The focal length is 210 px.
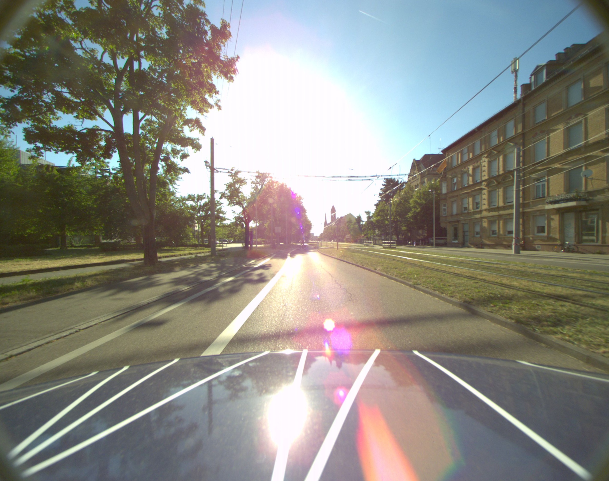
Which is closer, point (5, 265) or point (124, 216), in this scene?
point (5, 265)

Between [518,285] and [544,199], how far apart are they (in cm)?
2199

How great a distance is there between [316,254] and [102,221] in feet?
76.5

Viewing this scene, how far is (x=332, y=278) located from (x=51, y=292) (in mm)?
9124

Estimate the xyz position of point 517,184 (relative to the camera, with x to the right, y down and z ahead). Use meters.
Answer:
(19.41, -5.41, 19.63)

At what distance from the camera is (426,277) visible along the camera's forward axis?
26.6 ft

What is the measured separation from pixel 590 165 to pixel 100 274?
1331 inches

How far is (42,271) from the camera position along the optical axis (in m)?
9.64

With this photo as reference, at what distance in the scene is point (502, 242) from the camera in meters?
25.0

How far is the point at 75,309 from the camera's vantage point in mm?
5405

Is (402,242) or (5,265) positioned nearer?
(5,265)

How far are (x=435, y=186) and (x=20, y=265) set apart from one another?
51588 millimetres

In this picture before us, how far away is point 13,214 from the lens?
22.2 metres

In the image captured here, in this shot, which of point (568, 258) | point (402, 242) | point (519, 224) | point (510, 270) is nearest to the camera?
point (510, 270)

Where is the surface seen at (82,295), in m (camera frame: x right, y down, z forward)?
(-6.88, 1.62, 6.59)

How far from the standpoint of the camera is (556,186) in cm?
1952

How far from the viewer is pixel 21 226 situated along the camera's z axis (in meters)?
23.5

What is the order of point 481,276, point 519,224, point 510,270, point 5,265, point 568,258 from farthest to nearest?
point 519,224, point 568,258, point 5,265, point 510,270, point 481,276

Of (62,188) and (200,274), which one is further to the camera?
(62,188)

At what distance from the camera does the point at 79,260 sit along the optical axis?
13.5 meters

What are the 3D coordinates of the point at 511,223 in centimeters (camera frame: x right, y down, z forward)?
(2316, -219, 2404)

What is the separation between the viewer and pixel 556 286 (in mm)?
6442

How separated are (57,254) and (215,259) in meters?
12.5
